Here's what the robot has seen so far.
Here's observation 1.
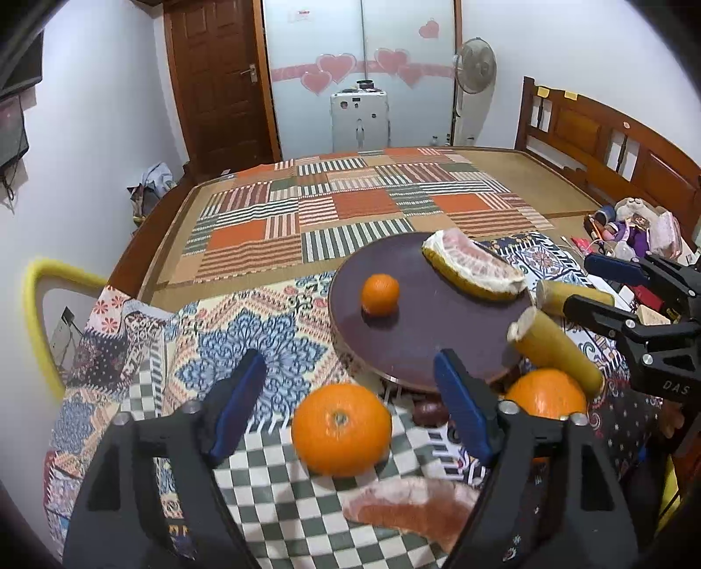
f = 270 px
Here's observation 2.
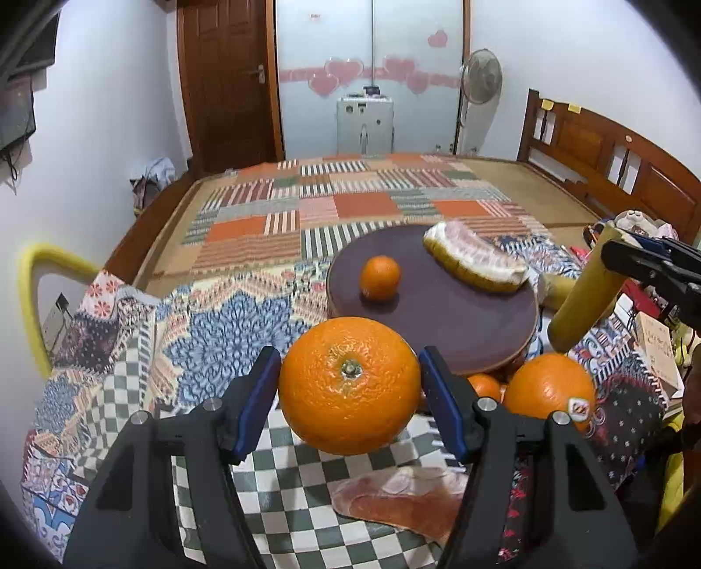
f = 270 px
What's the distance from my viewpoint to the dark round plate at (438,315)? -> The depth is 22.1 cm.
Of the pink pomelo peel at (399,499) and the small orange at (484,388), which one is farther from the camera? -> Probably the small orange.
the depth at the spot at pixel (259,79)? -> I'd estimate 179.9 cm.
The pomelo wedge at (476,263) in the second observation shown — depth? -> Close to 23.3 cm.
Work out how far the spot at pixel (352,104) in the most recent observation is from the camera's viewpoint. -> Approximately 140.7 cm.
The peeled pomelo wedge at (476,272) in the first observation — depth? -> About 23.8 cm from the camera.
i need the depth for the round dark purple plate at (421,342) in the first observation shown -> 21.7 cm, roughly.
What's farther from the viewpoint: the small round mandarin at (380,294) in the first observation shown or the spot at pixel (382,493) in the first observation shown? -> The small round mandarin at (380,294) in the first observation shown lies farther out.
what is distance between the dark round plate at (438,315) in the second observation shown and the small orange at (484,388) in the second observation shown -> Roughly 8.6 cm in a straight line.
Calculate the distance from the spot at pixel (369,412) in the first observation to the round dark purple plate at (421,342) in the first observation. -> 9.2 cm or so.
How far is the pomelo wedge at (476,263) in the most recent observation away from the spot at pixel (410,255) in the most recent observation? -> I'd say 7.3 cm.
